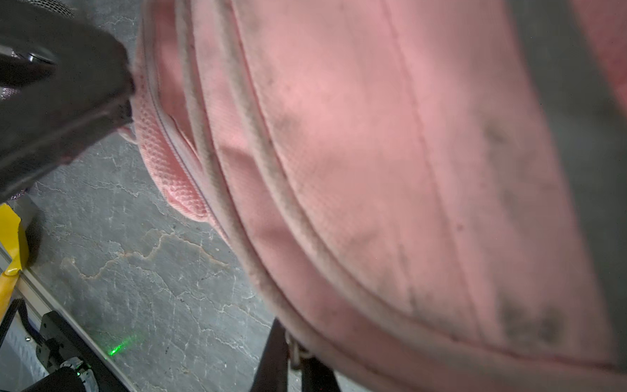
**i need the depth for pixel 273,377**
About 6.8 cm from the camera.

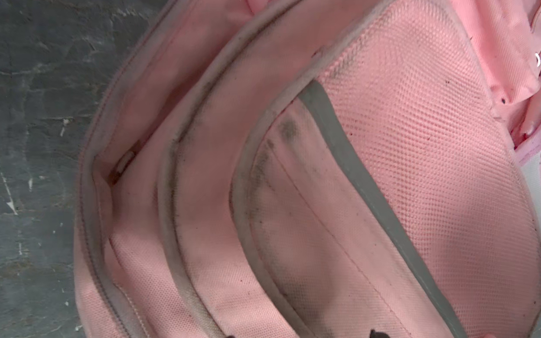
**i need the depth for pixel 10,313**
About 15.9 cm from the camera.

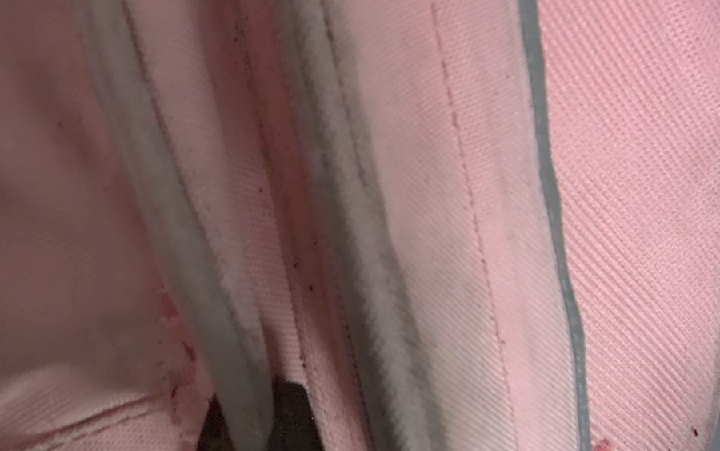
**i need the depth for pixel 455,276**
About 9.2 cm from the camera.

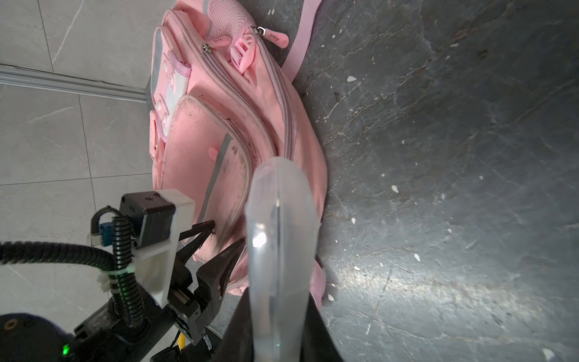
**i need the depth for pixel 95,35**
About 52.5 cm from the camera.

